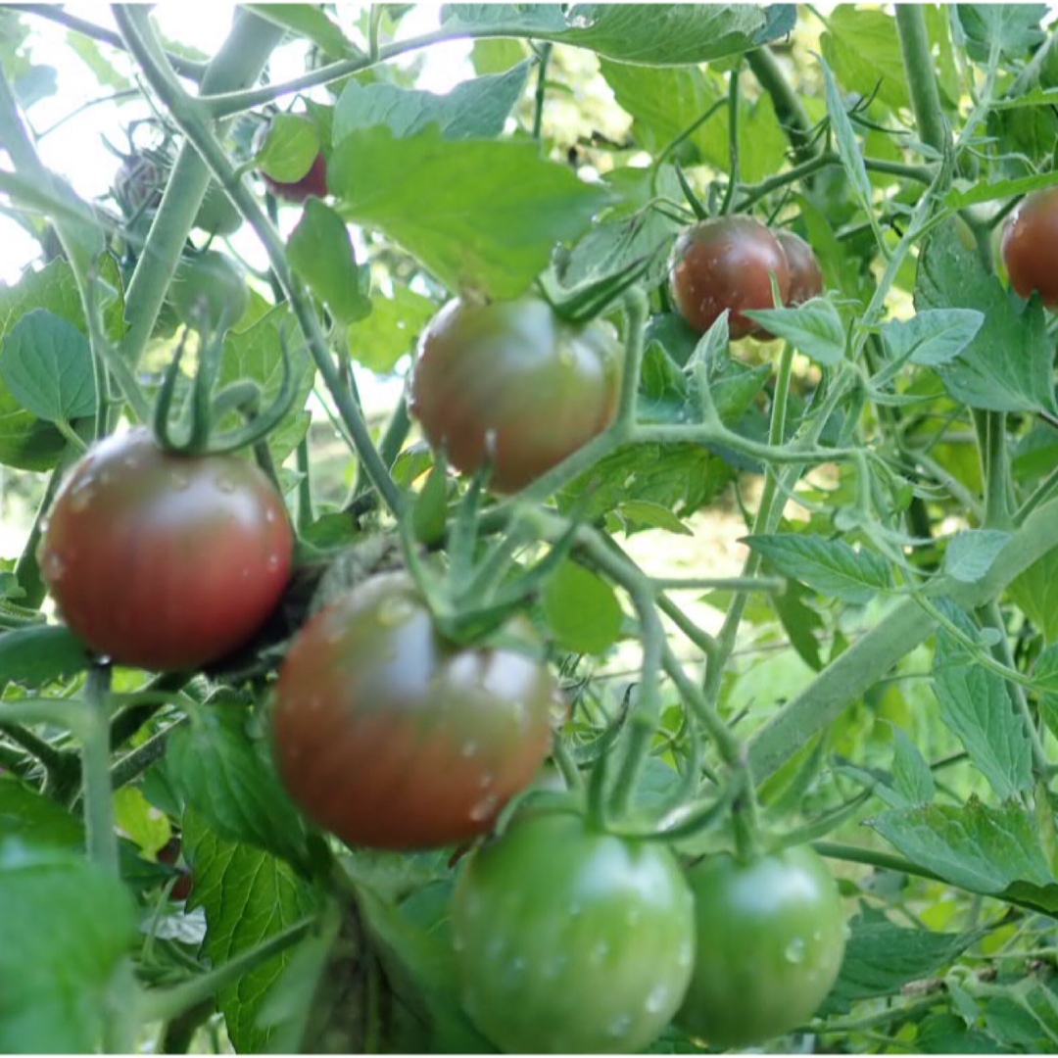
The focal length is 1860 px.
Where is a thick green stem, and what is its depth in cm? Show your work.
Pixel: (188, 160)
Edge pixels: (134, 362), (242, 11)
Span in pixels = √((242 − 134)² + (362 − 11)²) = 367 px
Real span ≈ 9.0 cm
Distance from the camera = focal length × real span ÷ span in pixels = 1860 × 9.0 ÷ 367 = 45.6 cm
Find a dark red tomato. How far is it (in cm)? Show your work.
Pixel: (405, 723)
Edge pixels: (279, 676), (536, 769)
Span in pixels = √((536 − 279)² + (769 − 676)²) = 273 px
Real span ≈ 4.4 cm
Distance from the camera = focal length × real span ÷ span in pixels = 1860 × 4.4 ÷ 273 = 30.0 cm
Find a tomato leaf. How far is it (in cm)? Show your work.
Pixel: (463, 204)
Edge pixels: (328, 170), (580, 232)
Span in pixels = √((580 − 328)² + (232 − 170)²) = 260 px
Real span ≈ 4.5 cm
Distance from the camera = focal length × real span ÷ span in pixels = 1860 × 4.5 ÷ 260 = 32.2 cm
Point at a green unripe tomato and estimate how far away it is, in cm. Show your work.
Pixel: (570, 938)
Edge pixels: (460, 875), (680, 997)
Span in pixels = √((680 − 460)² + (997 − 875)²) = 252 px
Real span ≈ 4.1 cm
Distance from the camera = focal length × real span ÷ span in pixels = 1860 × 4.1 ÷ 252 = 30.3 cm
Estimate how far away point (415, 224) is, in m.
0.331
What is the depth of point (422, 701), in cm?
29.8
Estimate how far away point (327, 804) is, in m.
0.305
